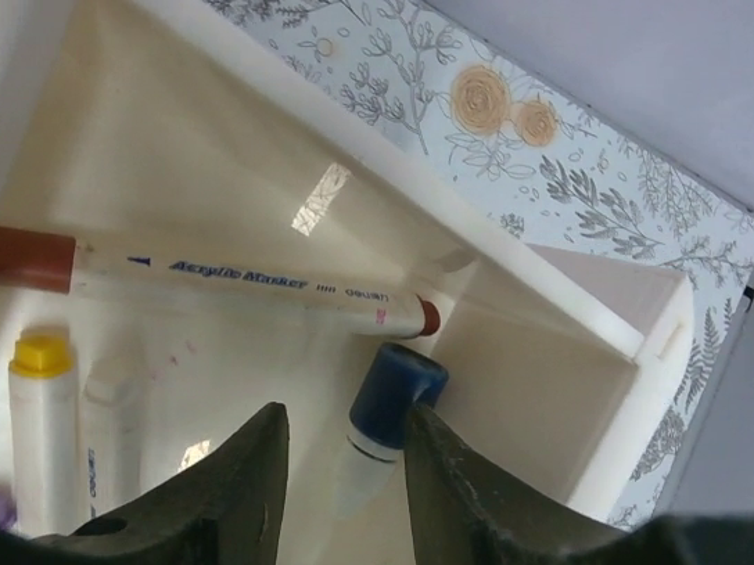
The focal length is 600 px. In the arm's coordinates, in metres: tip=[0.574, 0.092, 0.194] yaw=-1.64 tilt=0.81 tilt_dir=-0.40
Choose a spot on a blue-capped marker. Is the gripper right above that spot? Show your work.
Blue-capped marker: at (405, 380)
Where the gripper would land: (320, 394)
Offset right in the image: about 0.017 m
Offset up in the image: about 0.007 m
Image right, in the arm's axes = (cos(yaw), sin(yaw)) = (cos(-1.64), sin(-1.64)) = (-0.069, -0.998)
Image up, in the arm's axes = (-sin(yaw), cos(yaw)) = (0.998, -0.069)
Move = offset right * image right + offset up * image up = 0.017 * (-0.069, -0.998) + 0.007 * (0.998, -0.069) = (0.006, -0.017) m
Target = tip + move = (0.574, 0.092) + (0.006, -0.017) = (0.580, 0.075) m
Distance to move = sqrt(0.006^2 + (-0.017)^2) = 0.018 m
Lined up (within 0.02 m)? 0.018 < 0.02, so yes
